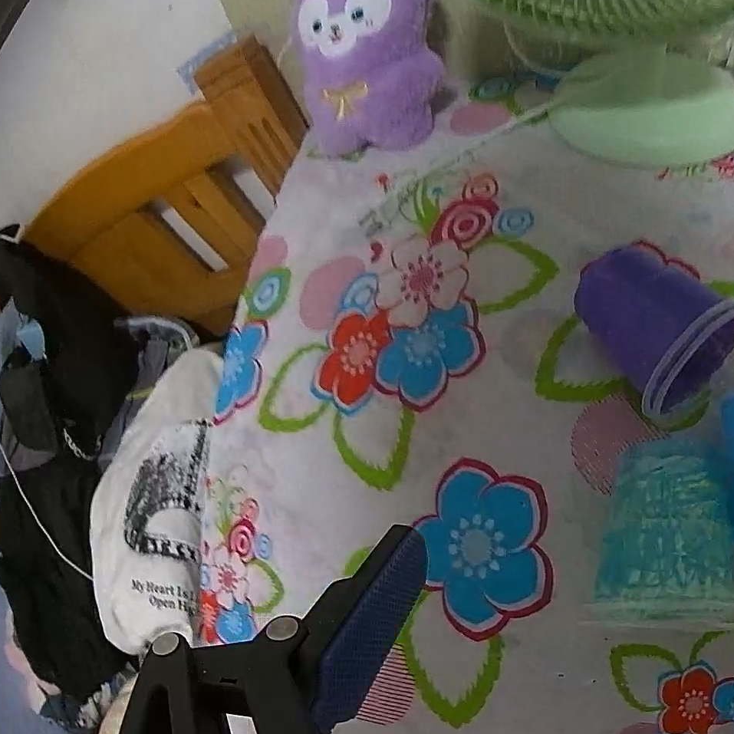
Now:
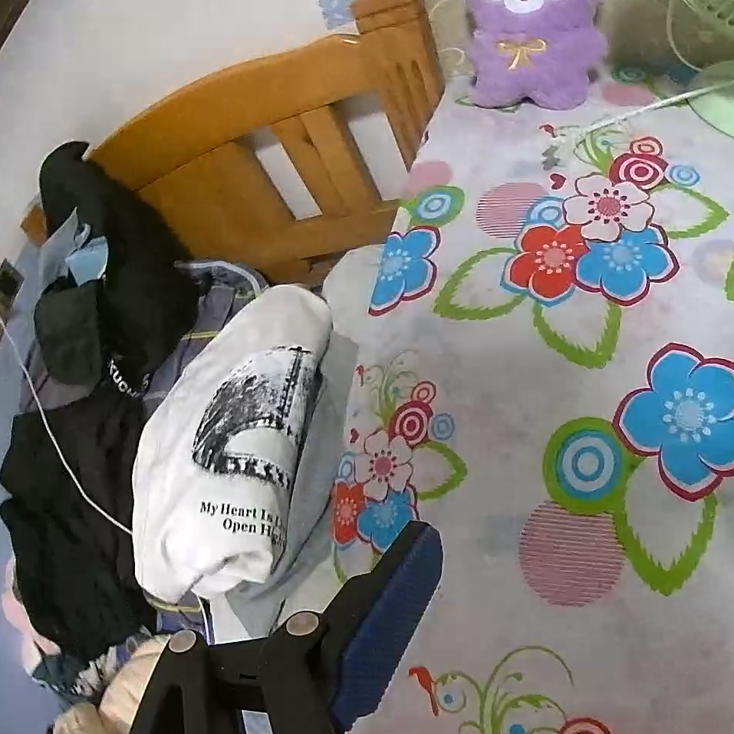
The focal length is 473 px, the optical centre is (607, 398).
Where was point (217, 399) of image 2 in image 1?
[139, 477]
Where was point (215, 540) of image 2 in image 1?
[146, 614]
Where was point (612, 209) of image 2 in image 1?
[424, 283]
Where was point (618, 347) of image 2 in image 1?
[408, 463]
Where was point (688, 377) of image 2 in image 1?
[477, 501]
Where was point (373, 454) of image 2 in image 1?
[220, 567]
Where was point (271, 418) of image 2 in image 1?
[179, 498]
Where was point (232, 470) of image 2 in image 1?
[152, 550]
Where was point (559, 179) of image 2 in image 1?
[378, 248]
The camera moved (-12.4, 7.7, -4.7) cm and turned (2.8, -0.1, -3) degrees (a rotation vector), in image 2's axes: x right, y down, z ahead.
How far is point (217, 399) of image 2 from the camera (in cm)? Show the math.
Match in image 1: (139, 477)
Lens distortion: too large to triangulate
Depth by eye ≈ 37.2 cm
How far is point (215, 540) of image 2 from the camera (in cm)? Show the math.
Match in image 1: (146, 614)
Lens distortion: too large to triangulate
Depth by eye ≈ 29.1 cm
